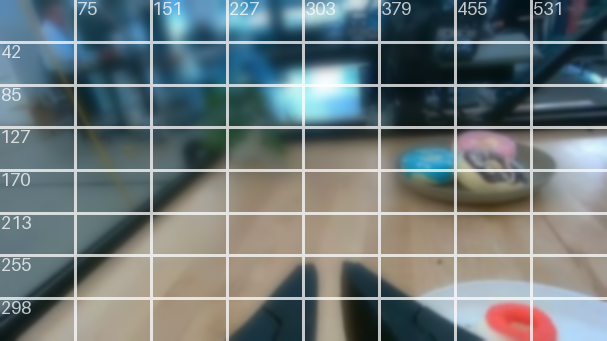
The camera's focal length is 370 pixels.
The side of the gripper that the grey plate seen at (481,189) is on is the right.
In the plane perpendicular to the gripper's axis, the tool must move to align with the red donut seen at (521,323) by 14.6 centimeters right and 10.2 centimeters down.
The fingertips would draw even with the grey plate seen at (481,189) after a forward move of 30.4 centimeters.
